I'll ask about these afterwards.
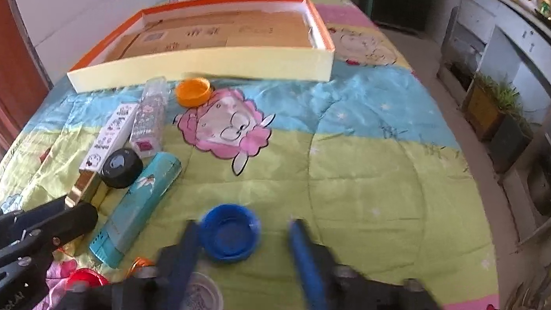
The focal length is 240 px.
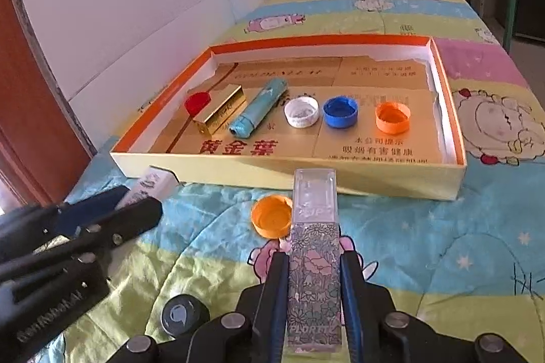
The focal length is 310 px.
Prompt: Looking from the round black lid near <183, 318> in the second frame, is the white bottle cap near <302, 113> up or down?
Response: up

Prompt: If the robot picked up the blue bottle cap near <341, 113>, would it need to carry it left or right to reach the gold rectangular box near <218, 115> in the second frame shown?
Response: left

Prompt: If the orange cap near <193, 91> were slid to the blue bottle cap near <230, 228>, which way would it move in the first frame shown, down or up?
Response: down

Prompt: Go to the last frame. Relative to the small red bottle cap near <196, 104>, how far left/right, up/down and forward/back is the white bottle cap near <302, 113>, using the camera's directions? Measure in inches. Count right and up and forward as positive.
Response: [4.6, -0.8, -1.2]

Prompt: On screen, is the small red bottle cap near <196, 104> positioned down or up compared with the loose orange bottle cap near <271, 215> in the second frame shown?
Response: up

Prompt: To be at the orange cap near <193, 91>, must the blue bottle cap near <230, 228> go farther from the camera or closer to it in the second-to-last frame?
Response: farther

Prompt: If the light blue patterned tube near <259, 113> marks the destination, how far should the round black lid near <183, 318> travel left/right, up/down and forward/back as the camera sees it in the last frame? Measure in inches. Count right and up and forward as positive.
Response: [0.9, 5.7, 5.1]

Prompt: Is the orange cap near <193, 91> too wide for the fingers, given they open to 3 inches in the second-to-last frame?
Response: no

